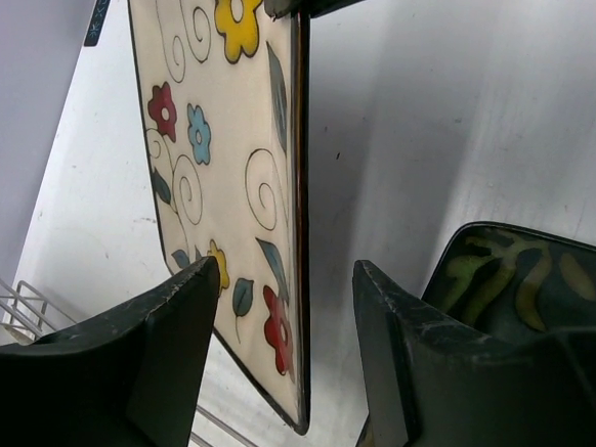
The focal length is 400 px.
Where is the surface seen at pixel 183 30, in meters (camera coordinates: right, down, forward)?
(-0.060, -0.102, 0.210)

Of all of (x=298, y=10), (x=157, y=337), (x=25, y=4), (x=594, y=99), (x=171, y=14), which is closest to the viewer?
(x=157, y=337)

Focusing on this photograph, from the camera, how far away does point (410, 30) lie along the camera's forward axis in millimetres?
241

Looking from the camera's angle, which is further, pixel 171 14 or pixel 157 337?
pixel 171 14

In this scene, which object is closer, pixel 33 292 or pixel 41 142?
pixel 33 292

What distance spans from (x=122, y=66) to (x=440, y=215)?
0.372 meters

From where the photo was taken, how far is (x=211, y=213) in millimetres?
221

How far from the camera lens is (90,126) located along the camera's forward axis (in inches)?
17.40

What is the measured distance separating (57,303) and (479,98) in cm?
43.8

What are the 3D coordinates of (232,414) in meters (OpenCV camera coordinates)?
(-0.044, 0.131, 0.273)

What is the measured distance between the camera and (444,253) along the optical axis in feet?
0.614

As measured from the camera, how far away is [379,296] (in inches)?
4.03

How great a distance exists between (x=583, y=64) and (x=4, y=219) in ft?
1.864

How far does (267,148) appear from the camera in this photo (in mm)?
163

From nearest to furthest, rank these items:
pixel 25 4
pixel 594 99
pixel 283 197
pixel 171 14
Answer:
pixel 283 197
pixel 594 99
pixel 171 14
pixel 25 4

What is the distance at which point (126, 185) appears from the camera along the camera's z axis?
385 millimetres

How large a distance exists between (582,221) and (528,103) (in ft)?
0.208

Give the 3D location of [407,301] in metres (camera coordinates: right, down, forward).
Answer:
(0.027, 0.019, 0.100)

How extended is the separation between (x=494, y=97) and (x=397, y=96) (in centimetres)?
5.4

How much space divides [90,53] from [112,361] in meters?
0.507

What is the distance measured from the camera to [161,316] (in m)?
0.090

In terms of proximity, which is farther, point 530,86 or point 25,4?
point 25,4

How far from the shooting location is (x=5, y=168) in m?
0.462
